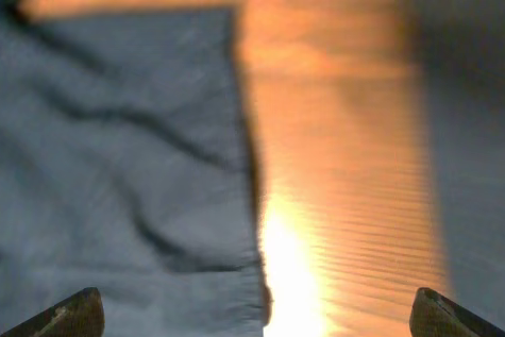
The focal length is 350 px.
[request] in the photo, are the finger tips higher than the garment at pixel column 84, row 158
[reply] no
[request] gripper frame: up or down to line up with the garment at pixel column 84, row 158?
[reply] down
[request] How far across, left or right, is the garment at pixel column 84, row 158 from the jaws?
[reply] 14.2 centimetres left
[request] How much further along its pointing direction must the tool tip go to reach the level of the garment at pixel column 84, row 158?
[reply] about 19.6 centimetres
